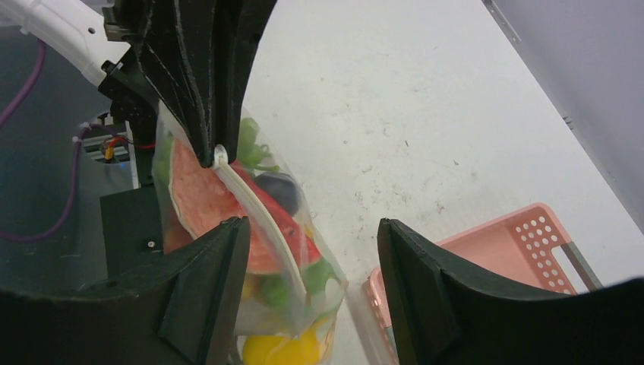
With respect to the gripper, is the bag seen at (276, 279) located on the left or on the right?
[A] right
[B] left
B
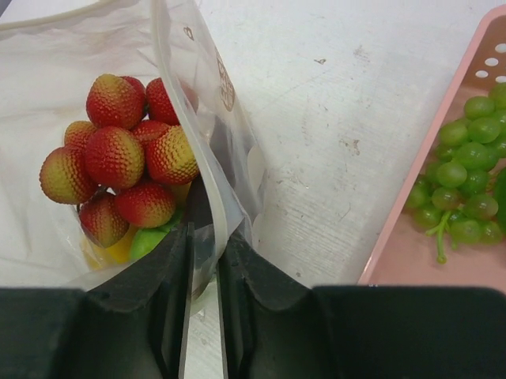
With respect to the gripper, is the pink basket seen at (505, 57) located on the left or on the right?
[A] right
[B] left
A
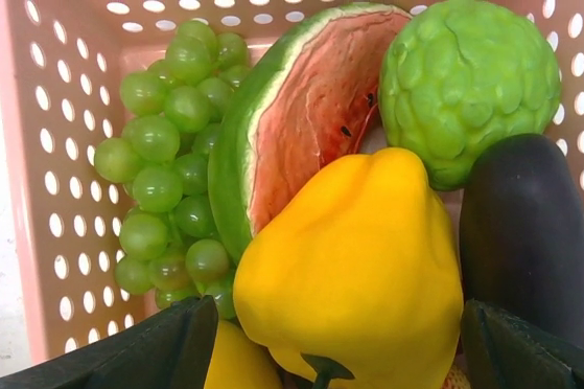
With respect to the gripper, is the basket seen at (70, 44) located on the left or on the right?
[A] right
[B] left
B
